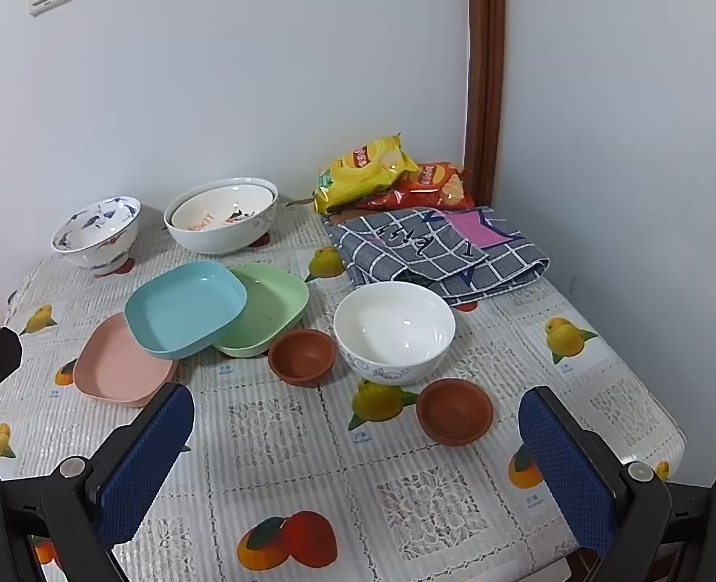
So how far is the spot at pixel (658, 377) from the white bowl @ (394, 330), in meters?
Approximately 0.426 m
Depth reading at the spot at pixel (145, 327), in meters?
Approximately 0.402 m
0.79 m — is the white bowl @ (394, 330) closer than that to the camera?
Yes
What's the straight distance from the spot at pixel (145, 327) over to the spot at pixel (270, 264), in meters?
Approximately 0.208 m
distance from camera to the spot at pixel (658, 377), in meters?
Approximately 0.442 m
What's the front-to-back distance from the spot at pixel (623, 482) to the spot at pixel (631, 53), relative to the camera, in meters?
Approximately 0.287 m
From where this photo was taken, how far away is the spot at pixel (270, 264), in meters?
Approximately 0.549 m
